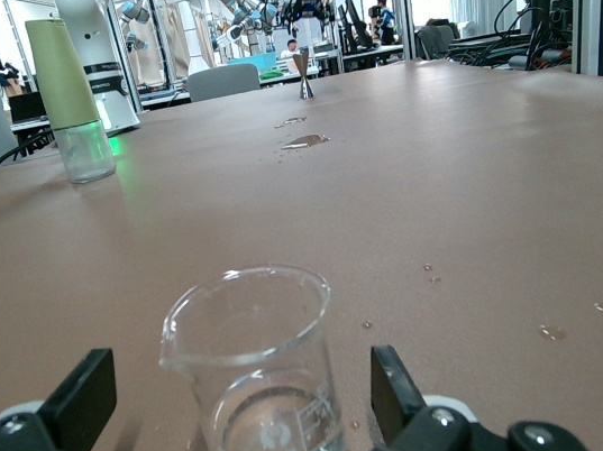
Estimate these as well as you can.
The gripper needs to line up with the cup located at (244, 338); what side-to-side move does that take in cm?
Answer: Left 0.3cm.
The cup located at (244, 338): still ahead of the fingertips after they advance 2cm in the direction they face?
Options: No | Yes
Answer: Yes
